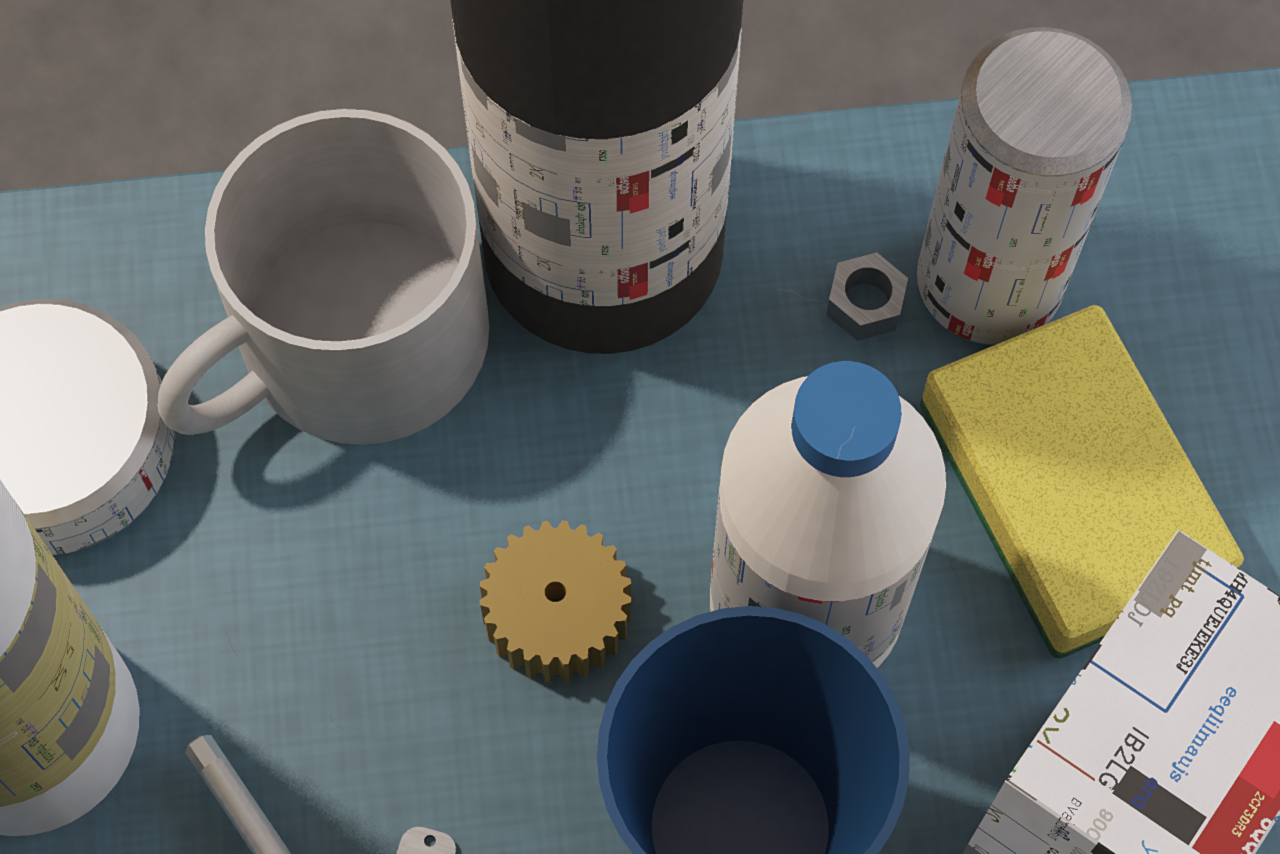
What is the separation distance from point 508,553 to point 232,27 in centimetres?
98.3

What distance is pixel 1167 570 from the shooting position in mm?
645

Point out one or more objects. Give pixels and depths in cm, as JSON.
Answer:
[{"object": "nut", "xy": [876, 277], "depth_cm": 85.3}, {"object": "mug", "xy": [337, 271], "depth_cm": 85.6}]

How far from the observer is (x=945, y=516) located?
0.825 metres

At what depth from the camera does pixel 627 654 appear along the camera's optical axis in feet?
2.644

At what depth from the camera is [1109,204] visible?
2.862 feet

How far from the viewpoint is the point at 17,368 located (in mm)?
808

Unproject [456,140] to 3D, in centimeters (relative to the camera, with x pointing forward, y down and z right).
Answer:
(165.6, -20.0, -12.8)

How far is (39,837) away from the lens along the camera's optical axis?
0.781 m

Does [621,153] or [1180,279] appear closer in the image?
[621,153]

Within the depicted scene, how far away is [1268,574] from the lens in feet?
2.682

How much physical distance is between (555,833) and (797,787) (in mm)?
81

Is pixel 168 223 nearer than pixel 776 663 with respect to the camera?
No

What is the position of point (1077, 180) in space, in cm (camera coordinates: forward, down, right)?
(73.6, -7.6, 13.6)

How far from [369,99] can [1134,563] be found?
3.235 ft

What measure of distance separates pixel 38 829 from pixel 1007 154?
1.249ft

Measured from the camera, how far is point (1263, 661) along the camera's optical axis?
635 mm

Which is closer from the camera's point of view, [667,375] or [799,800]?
[799,800]
